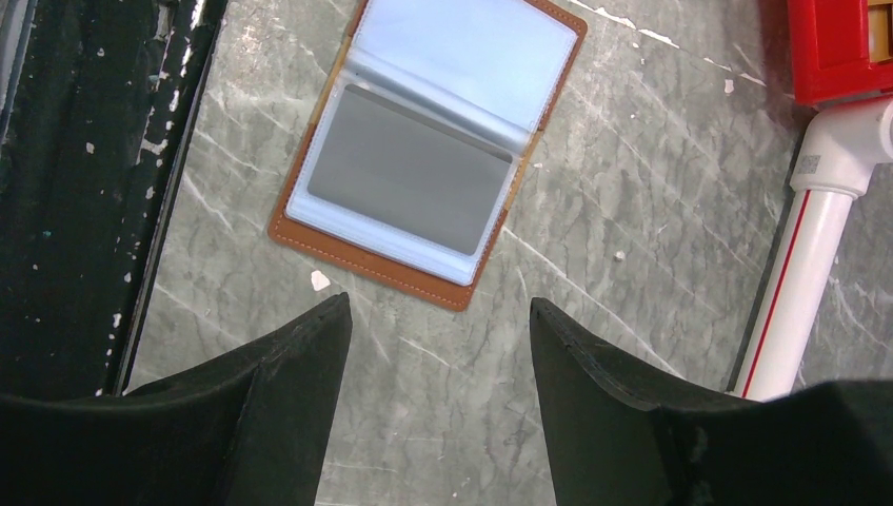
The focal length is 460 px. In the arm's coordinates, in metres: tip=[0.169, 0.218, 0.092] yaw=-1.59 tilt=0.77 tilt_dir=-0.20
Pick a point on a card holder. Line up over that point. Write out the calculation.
Card holder: pixel (435, 105)
Going straight down, the gripper lands at: (416, 271)
Offset right in the picture ≈ 0.010 m
Offset up in the picture ≈ 0.079 m
Picture right, in the arm's axes = (cos(yaw), sin(yaw)) = (cos(-1.59), sin(-1.59)) = (-0.019, -1.000)
Picture up, in the arm's axes = (-sin(yaw), cos(yaw)) = (1.000, -0.019)
Move = offset right · picture right + offset up · picture up = 0.010 · (-0.019, -1.000) + 0.079 · (1.000, -0.019) = (0.079, -0.012) m
Goal = tip + move = (0.169, 0.218) + (0.079, -0.012) = (0.248, 0.206) m
Length of the move = √(0.079² + (-0.012)²) = 0.080 m
Lined up before moving (within 0.02 m)? 0.080 ≥ 0.02, so no
